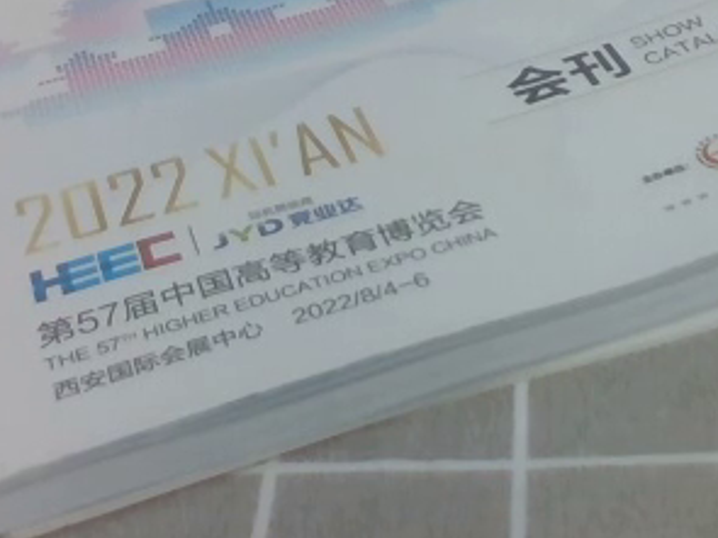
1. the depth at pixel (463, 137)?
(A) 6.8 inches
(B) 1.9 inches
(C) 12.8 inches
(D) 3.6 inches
(C)
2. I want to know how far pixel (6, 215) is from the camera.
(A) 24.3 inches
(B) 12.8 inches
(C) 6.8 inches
(B)
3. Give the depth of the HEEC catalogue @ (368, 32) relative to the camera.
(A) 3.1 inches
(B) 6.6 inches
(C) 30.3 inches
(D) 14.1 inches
(D)
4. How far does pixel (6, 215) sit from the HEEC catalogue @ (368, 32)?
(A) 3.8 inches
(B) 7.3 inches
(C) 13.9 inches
(A)
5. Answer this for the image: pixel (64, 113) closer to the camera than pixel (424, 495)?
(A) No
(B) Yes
(A)
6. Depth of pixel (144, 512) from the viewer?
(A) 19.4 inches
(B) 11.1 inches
(B)
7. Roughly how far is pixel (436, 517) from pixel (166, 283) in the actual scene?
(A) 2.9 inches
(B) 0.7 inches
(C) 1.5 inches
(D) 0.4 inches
(A)
